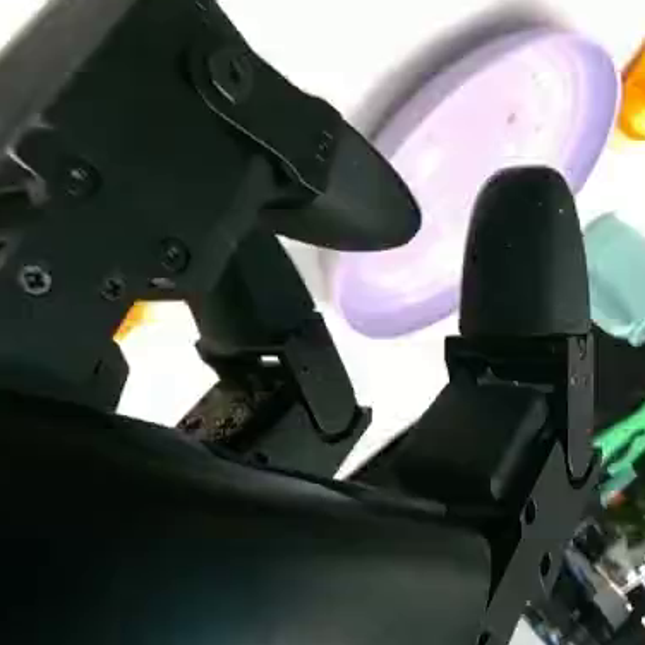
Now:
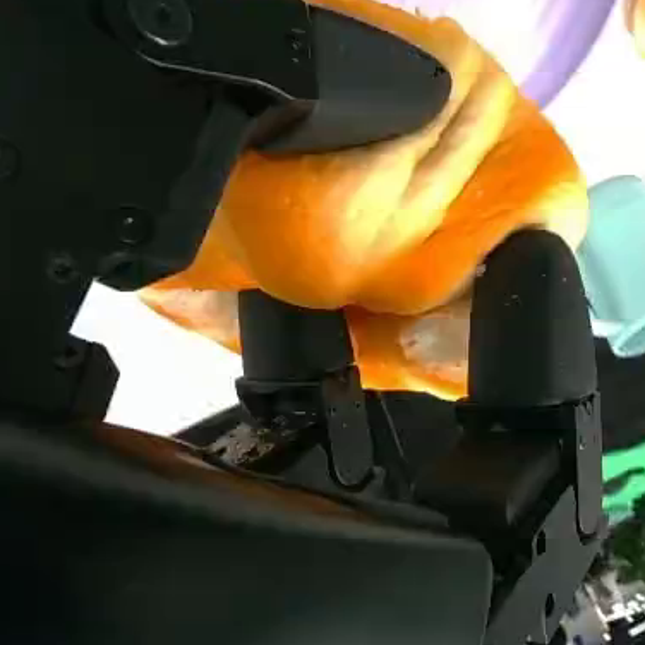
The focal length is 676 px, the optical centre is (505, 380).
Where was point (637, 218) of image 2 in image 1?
[620, 244]
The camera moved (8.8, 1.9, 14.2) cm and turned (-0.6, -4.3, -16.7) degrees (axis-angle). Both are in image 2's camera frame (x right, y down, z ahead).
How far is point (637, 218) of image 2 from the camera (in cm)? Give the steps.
Match in image 1: (620, 244)
Lens distortion: small
Without the rotation = (620, 244) rotated by (0.6, 4.3, 16.7) degrees = (709, 281)
Disparity in x = 709 - 637 = 72 px
Pixels from centre = 709 - 505 = 204 px
Depth = (focal length * move right - pixels from centre * move ahead) / disparity = (676 * 8.8 - 204 * 14.2) / 72 = (5948.8 - 2896.8) / 72 = 3052 / 72 = 42.4 cm
